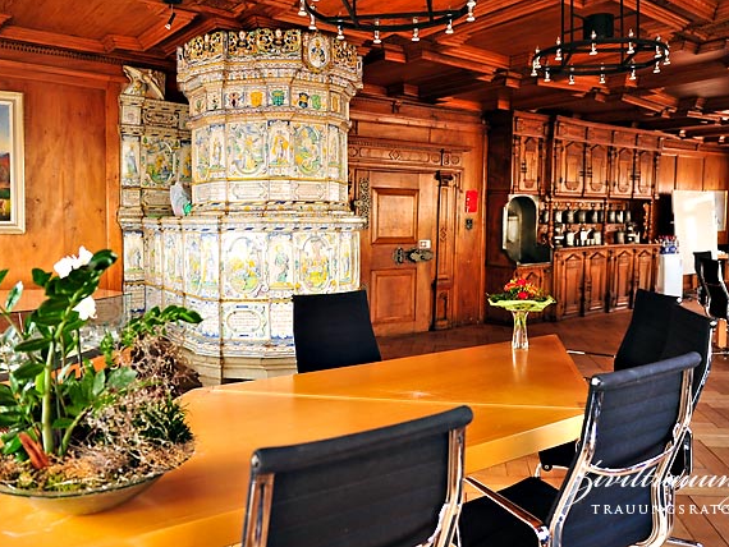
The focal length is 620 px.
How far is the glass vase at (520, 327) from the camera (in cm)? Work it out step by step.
Edges: (520, 310), (520, 349)
True size: about 20.2 cm
Size in pixels = 349 - 310 = 39 px
Depth = focal length * true size / size in pixels = 620 * 20.2 / 39 = 321.1 cm
